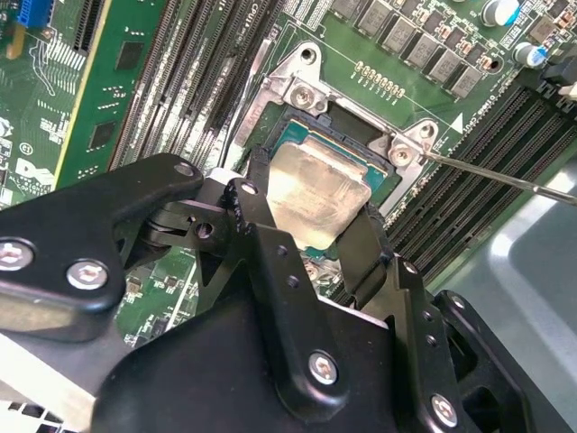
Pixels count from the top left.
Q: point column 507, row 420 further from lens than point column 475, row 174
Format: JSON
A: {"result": false}
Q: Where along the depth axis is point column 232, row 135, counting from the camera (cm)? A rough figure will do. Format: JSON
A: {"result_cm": 14}
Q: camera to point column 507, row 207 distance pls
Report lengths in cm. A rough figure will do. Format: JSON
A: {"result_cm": 16}
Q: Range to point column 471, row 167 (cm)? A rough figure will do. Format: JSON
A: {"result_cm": 14}
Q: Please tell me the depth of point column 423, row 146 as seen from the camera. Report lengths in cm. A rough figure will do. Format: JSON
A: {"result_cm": 14}
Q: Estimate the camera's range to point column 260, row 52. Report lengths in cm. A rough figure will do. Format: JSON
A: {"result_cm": 13}
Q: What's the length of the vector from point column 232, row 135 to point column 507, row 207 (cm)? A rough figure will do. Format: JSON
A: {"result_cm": 13}
